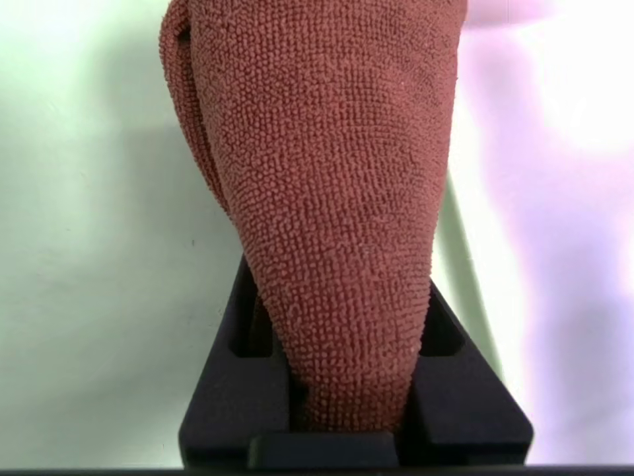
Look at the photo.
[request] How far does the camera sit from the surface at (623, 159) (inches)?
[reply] 9.9 inches
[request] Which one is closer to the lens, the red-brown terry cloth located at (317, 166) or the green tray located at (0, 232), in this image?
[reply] The red-brown terry cloth
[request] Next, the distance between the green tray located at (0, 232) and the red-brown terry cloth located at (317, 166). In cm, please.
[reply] 14.2 centimeters
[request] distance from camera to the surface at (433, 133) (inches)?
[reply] 3.3 inches
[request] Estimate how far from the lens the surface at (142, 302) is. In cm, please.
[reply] 16.2 centimeters
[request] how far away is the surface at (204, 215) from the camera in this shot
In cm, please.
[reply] 17.4 centimeters
